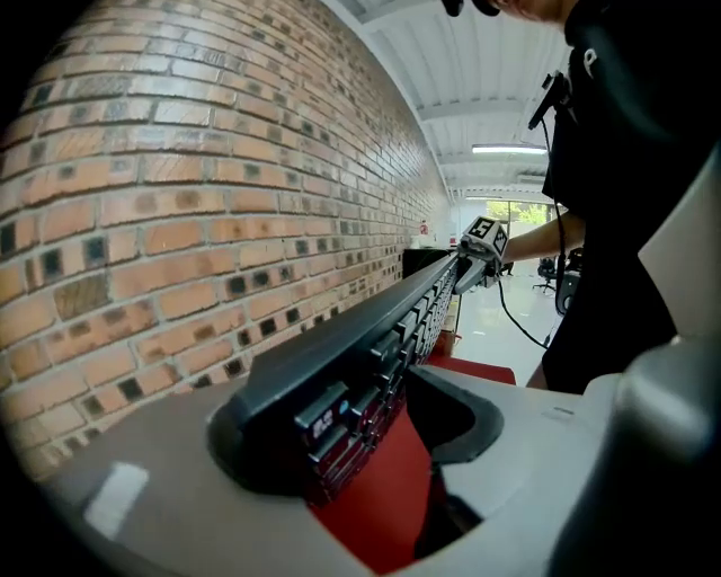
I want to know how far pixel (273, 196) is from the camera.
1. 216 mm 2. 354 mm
2.
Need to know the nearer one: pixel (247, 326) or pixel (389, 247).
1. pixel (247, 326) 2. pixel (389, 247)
1.
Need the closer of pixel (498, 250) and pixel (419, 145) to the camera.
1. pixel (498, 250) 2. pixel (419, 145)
1.
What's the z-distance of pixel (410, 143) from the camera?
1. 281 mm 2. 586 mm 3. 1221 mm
3.
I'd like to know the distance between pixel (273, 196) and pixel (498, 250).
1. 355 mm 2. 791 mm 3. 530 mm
3.
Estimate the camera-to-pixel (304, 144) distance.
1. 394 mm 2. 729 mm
1.
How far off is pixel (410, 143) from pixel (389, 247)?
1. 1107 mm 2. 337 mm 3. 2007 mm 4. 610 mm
1.
